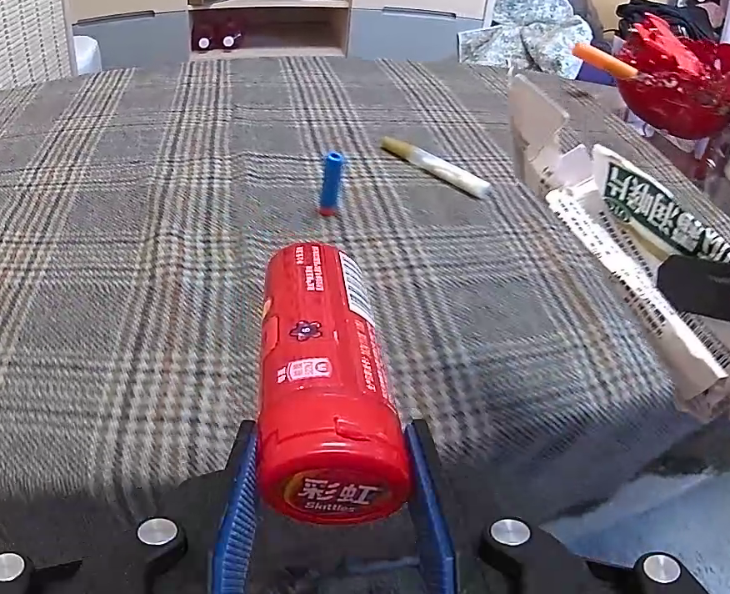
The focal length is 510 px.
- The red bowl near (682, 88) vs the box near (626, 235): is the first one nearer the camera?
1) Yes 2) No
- 2
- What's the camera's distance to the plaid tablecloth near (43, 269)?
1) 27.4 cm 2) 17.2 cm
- 1
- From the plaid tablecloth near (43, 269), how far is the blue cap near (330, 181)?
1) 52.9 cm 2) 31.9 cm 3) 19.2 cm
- 3
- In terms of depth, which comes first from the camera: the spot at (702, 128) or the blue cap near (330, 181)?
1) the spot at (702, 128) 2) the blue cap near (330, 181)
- 2
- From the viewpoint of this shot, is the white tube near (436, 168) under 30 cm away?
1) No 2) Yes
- 1
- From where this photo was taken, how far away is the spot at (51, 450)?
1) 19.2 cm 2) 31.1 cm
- 1
